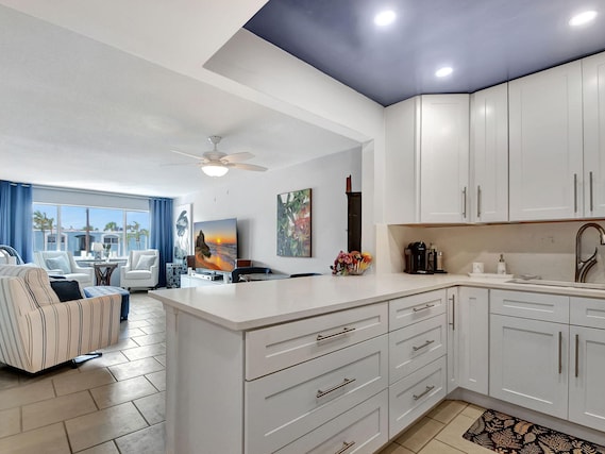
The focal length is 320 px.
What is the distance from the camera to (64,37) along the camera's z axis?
187 cm

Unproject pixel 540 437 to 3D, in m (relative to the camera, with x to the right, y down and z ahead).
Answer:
(1.38, 1.22, 1.91)

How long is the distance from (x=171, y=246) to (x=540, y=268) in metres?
7.88

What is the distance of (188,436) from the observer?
139 centimetres

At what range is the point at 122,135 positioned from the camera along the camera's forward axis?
11.7 ft

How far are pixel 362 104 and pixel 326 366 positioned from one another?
206 cm

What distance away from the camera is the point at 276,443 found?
116 centimetres

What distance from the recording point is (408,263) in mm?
2915

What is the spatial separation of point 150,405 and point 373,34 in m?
2.80

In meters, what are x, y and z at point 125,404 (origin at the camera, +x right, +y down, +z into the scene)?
(-1.23, 1.24, 2.25)

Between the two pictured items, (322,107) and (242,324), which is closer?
(242,324)

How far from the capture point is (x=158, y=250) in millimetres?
8156

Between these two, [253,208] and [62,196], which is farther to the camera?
[62,196]

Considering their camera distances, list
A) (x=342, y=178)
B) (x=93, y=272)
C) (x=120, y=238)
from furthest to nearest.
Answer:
(x=120, y=238), (x=93, y=272), (x=342, y=178)

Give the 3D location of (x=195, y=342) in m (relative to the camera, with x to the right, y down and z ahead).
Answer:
(-0.45, 0.49, 1.35)

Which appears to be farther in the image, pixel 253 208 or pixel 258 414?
pixel 253 208

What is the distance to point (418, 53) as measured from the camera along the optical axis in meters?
2.06

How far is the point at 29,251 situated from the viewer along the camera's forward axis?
661 centimetres

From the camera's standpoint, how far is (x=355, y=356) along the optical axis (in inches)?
57.9

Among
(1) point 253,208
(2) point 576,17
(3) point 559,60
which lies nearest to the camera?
(2) point 576,17

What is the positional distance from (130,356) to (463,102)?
378 centimetres

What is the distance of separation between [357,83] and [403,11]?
30.8 inches

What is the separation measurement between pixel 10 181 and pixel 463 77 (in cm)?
807
